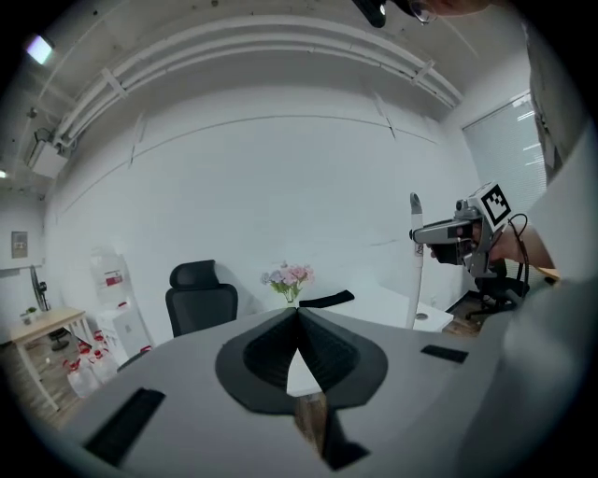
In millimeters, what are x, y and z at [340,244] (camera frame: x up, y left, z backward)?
(-31, -293, -934)

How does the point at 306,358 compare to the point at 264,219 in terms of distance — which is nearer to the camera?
the point at 306,358

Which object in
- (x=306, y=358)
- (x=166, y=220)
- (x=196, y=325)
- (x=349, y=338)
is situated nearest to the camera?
(x=349, y=338)

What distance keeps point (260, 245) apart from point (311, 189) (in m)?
0.500

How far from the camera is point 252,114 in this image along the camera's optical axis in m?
0.855

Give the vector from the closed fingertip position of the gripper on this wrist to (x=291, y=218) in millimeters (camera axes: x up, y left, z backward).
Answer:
(186, 43, -783)

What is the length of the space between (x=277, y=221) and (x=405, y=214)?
105.3 cm

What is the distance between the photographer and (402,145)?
102.8 centimetres

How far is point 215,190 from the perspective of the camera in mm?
830

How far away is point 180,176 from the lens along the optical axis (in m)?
0.792

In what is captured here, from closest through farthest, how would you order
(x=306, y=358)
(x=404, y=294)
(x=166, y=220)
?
(x=306, y=358) < (x=166, y=220) < (x=404, y=294)

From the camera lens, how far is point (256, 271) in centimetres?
86.6

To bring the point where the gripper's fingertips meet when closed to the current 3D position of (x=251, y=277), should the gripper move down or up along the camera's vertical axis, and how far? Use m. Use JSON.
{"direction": "down", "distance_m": 0.191}

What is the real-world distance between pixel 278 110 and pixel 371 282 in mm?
1522

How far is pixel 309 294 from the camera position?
90.8cm

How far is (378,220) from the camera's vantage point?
3.195 feet

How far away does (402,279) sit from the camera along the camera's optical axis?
1002mm

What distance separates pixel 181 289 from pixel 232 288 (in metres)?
0.362

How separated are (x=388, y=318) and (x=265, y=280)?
641 mm

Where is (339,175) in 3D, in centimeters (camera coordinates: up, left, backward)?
(46.4, -30.2, -93.6)

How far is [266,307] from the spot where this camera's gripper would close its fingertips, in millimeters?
886

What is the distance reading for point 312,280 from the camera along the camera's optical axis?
0.623 metres

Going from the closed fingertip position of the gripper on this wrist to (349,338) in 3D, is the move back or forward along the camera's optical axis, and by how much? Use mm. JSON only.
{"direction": "back", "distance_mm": 50}

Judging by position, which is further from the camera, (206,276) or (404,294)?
(404,294)

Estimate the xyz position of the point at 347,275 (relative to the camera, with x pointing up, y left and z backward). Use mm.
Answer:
(-255, -348, -940)

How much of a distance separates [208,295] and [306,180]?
954 millimetres

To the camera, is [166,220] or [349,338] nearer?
[349,338]
